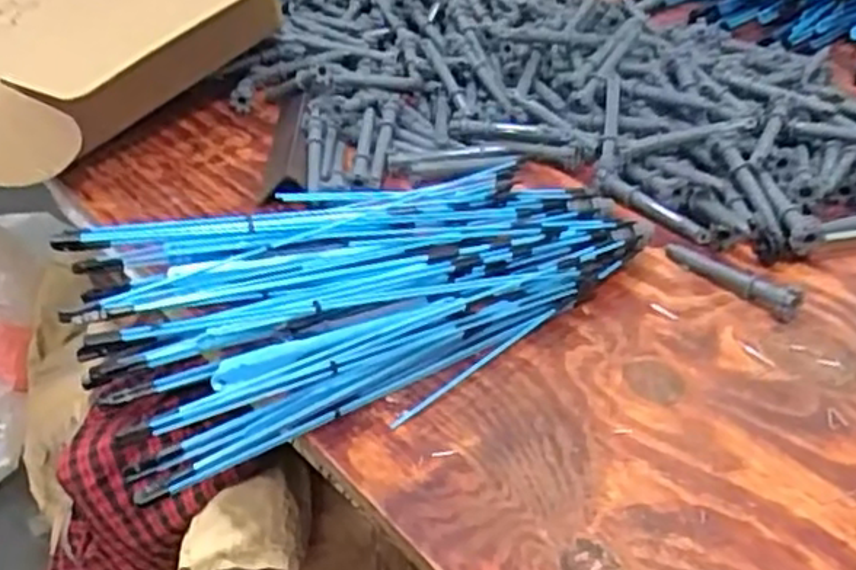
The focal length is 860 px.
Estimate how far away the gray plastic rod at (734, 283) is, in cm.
54.7
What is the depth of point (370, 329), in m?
0.504
